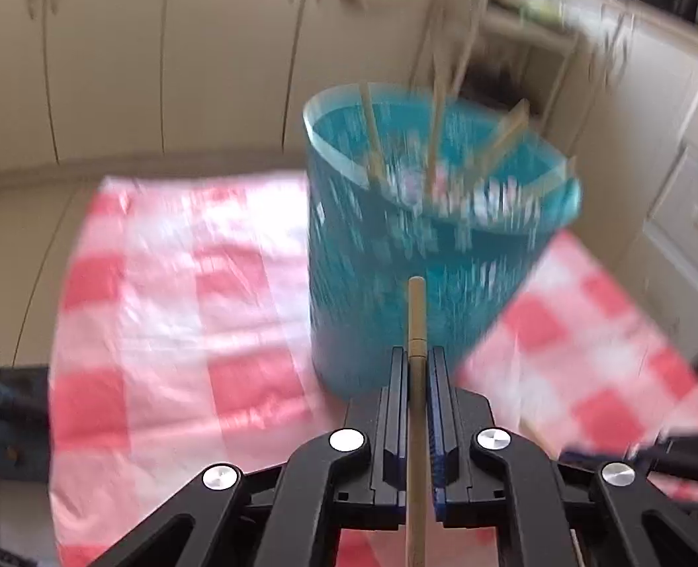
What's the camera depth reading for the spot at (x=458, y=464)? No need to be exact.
Roughly 7 cm

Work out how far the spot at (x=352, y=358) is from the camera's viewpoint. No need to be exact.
Roughly 22 cm

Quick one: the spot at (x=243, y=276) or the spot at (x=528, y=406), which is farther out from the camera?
The spot at (x=243, y=276)

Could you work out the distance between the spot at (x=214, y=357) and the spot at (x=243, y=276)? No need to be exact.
Roughly 8 cm

